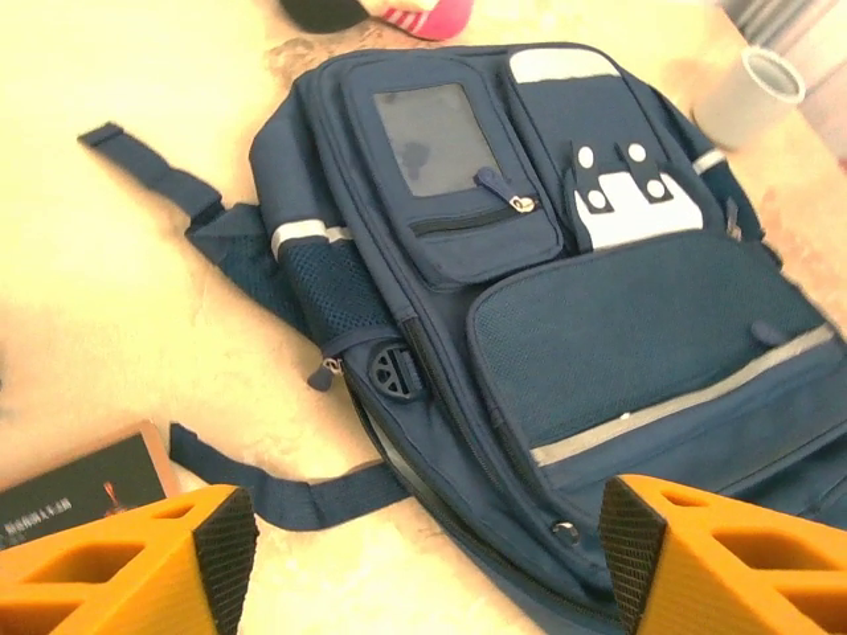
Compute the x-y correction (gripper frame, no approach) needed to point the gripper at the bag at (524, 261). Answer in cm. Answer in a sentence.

In the gripper's own frame, pointing the fingers straight at the bag at (524, 261) calls for a shift of 6.7 cm to the right and 4.5 cm down.

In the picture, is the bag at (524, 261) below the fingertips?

No.

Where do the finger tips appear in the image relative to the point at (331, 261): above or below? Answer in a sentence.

In the image, the finger tips are below the point at (331, 261).

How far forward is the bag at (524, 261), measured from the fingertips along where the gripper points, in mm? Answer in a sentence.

The approach depth from the fingertips to the bag at (524, 261) is about 249 mm.

